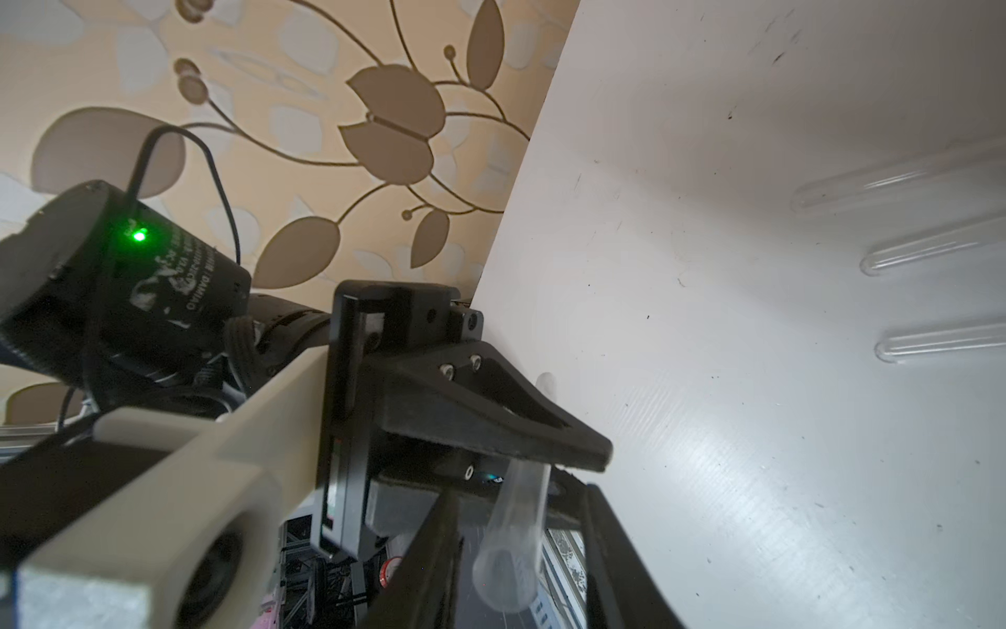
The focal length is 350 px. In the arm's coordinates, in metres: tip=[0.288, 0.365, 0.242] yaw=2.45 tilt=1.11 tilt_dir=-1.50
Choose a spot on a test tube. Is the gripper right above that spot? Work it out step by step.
Test tube: at (836, 193)
Spot straight below the gripper: (807, 449)
Error right in the picture ≈ 0.040 m
Error up in the picture ≈ 0.150 m
Picture right, in the arm's axes = (cos(yaw), sin(yaw)) = (cos(2.45), sin(2.45)) = (-0.770, 0.638)
Picture up, in the arm's axes = (-sin(yaw), cos(yaw)) = (-0.638, -0.770)
Move = error right · picture right + error up · picture up = 0.040 · (-0.770, 0.638) + 0.150 · (-0.638, -0.770) = (-0.127, -0.090) m
Target = tip + move = (0.288, 0.365) + (-0.127, -0.090) = (0.161, 0.275) m
Distance to move = √((-0.127)² + (-0.090)²) = 0.156 m
Lined up (within 0.02 m)? 0.156 ≥ 0.02, so no
